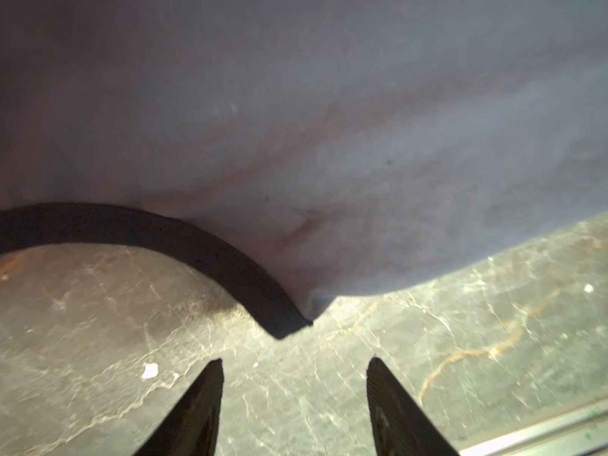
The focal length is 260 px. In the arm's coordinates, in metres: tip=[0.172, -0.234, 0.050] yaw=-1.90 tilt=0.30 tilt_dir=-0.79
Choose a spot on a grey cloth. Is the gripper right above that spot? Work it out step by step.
Grey cloth: pixel (375, 140)
Going straight down, the gripper lands at: (285, 317)
Gap right in the picture ~ 0.041 m
Gap up in the picture ~ 0.081 m
Picture right, in the arm's axes = (cos(yaw), sin(yaw)) = (cos(-1.90), sin(-1.90)) = (-0.323, -0.946)
Picture up, in the arm's axes = (-sin(yaw), cos(yaw)) = (0.946, -0.323)
Move = gap right * picture right + gap up * picture up = 0.041 * (-0.323, -0.946) + 0.081 * (0.946, -0.323) = (0.063, -0.065) m
Goal = tip + move = (0.172, -0.234) + (0.063, -0.065) = (0.235, -0.299) m
Distance to move = sqrt(0.063**2 + (-0.065)**2) = 0.091 m
Lined up (within 0.02 m)? 0.091 >= 0.02, so no
